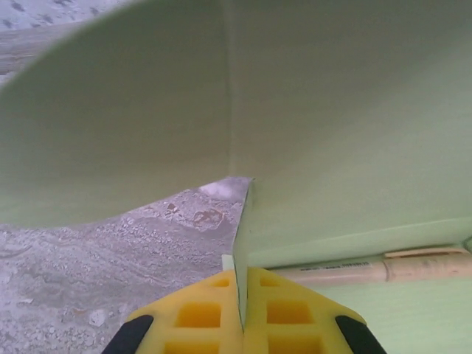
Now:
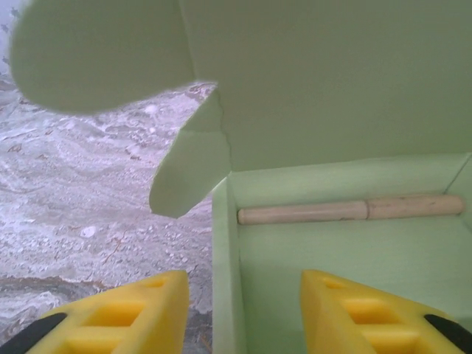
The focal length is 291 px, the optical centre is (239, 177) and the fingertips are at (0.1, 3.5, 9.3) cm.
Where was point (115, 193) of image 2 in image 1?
[117, 258]
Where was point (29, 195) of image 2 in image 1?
[17, 261]
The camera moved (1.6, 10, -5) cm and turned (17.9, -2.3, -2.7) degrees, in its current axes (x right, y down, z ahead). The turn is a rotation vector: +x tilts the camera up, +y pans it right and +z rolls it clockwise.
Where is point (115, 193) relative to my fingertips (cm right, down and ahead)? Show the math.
Same point in image 1: (117, 258)
Lens distortion: small
Corrected for the turn = (117, 258) rotated by (-17.9, 2.3, 2.7) degrees = (107, 360)
Shift in y = 360 − 193 = 167 px
Pixels from centre = 360 − 177 = 183 px
Depth = (focal length × move down − pixels from centre × move ahead) ÷ shift = (291 × 10 − 183 × (-5)) ÷ 167 = (2910 − (-915)) ÷ 167 = 3825 ÷ 167 = 22.9 cm
Right of the camera = (x − centre x) × depth ÷ focal length = (115 − 239) × 22.9 ÷ 291 = -9.8 cm
Down from the camera = (y − centre y) × depth ÷ focal length = (193 − 177) × 22.9 ÷ 291 = 1.3 cm
From the fingertips = (right, down, depth) − fingertips = (-9.8, 1.3, 22.9) − (0.1, 3.5, 9.3) = (-9.9, -2.2, 13.6) cm
Is that point where the fingertips would close? no
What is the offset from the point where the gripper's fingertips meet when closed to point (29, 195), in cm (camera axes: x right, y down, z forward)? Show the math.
Same point in image 1: (17, 261)
Lens distortion: small
Corrected for the turn = (17, 261) rotated by (-17.9, 2.3, 2.7) degrees = (-2, 356)
Shift in y = 356 − 195 = 161 px
Pixels from centre = 356 − 177 = 179 px
Depth = (focal length × move down − pixels from centre × move ahead) ÷ shift = (291 × 10 − 179 × (-5)) ÷ 161 = (2910 − (-895)) ÷ 161 = 3805 ÷ 161 = 23.6 cm
Right of the camera ≈ -17.3 cm
Down from the camera ≈ 1.5 cm
From the fingertips = (right, down, depth) − fingertips = (-17.3, 1.5, 23.6) − (0.1, 3.5, 9.3) = (-17.4, -2.0, 14.3) cm
Is that point where the fingertips would close? no
